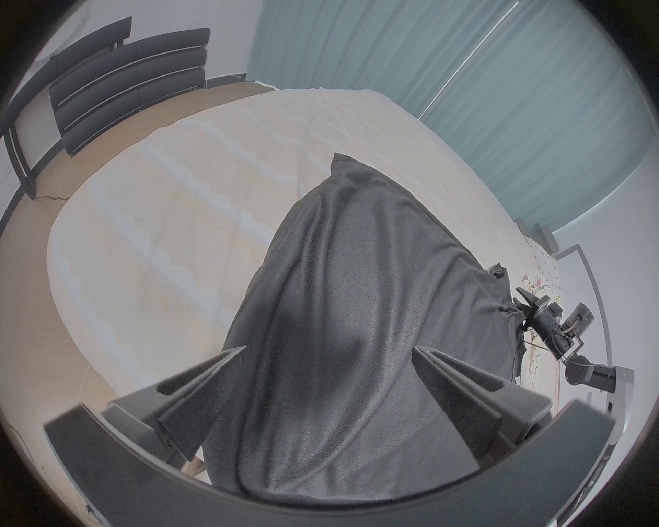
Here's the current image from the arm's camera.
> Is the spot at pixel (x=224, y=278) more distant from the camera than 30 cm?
No
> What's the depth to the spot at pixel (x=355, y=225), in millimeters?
197 mm
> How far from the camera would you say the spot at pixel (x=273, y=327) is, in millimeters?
124 mm
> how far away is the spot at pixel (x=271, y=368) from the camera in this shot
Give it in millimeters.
112 mm
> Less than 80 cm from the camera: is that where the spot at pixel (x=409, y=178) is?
Yes
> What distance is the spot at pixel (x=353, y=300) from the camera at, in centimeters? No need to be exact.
16 cm
